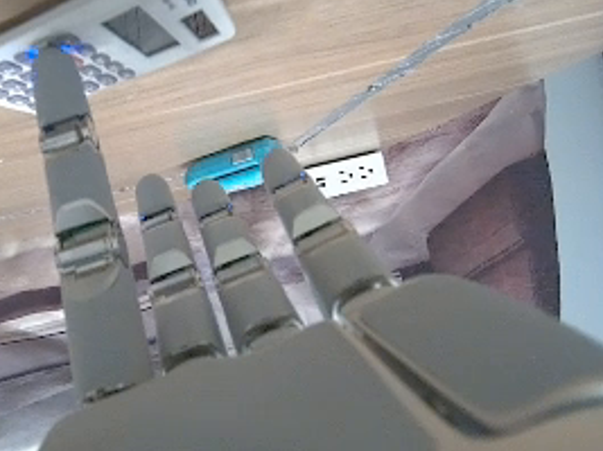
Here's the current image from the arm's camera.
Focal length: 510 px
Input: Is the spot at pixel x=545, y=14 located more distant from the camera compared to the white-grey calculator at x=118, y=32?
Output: yep
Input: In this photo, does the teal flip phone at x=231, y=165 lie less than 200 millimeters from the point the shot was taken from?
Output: nope
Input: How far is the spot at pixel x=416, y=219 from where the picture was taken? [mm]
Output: The distance from the camera to the spot at pixel x=416, y=219 is 875 millimeters.
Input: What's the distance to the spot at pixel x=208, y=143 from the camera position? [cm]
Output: The camera sees the spot at pixel x=208, y=143 at a depth of 37.9 centimeters.
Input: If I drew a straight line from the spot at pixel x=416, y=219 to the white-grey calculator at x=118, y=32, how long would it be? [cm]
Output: The Euclidean distance from the spot at pixel x=416, y=219 to the white-grey calculator at x=118, y=32 measures 76.5 centimeters.
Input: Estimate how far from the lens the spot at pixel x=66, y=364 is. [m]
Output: The spot at pixel x=66, y=364 sits 0.688 meters from the camera.
